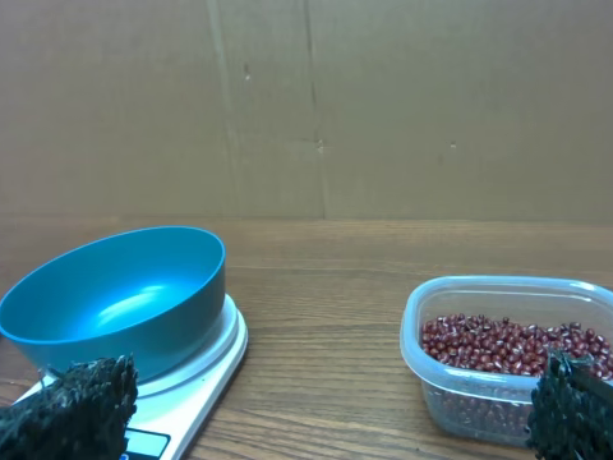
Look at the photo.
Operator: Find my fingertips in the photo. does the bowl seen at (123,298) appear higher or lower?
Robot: higher
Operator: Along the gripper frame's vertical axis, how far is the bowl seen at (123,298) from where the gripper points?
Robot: down 15.4 centimeters
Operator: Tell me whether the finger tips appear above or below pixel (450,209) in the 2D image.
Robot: below
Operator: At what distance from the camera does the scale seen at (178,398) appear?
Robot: 31.4 centimeters
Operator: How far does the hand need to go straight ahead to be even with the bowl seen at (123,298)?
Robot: 25.8 centimeters
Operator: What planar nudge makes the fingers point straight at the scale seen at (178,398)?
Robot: left 12.4 centimeters, then down 17.7 centimeters
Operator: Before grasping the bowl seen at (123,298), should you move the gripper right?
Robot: no
